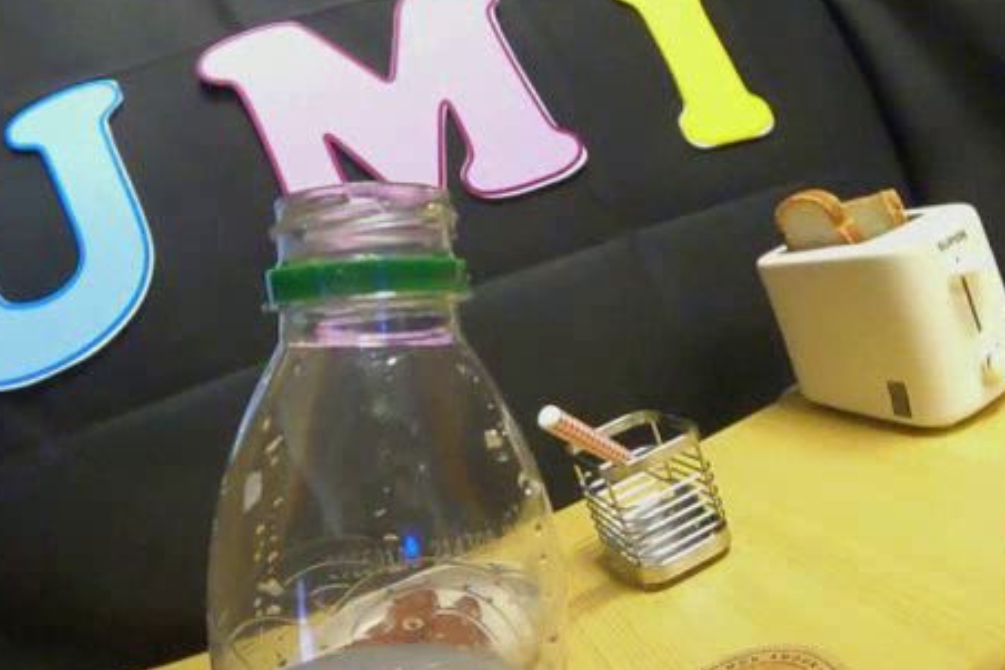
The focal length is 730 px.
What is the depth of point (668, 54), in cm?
73.7
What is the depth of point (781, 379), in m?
0.767
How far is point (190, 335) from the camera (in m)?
0.635
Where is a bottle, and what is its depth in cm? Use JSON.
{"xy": [381, 539], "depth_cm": 9.8}
